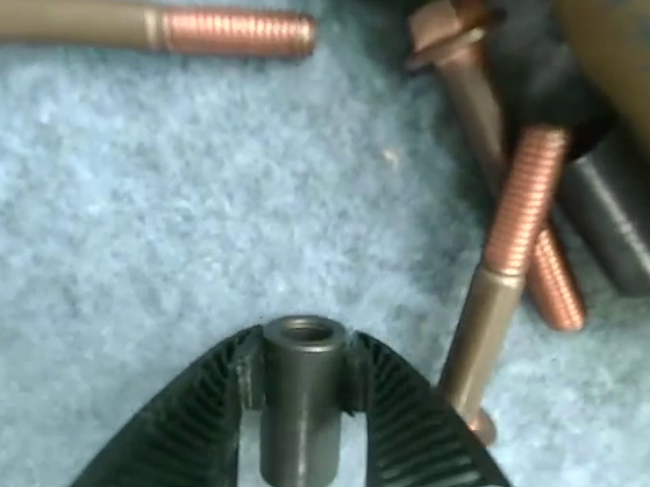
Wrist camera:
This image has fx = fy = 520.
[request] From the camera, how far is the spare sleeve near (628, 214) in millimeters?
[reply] 101
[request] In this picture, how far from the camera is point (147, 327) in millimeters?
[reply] 114
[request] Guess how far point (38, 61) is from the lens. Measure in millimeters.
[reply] 100
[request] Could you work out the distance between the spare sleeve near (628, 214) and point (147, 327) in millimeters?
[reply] 101
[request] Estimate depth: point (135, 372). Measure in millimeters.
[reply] 117
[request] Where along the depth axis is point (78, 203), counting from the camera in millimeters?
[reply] 107
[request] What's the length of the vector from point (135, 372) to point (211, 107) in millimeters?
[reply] 61
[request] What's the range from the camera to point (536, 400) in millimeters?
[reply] 120
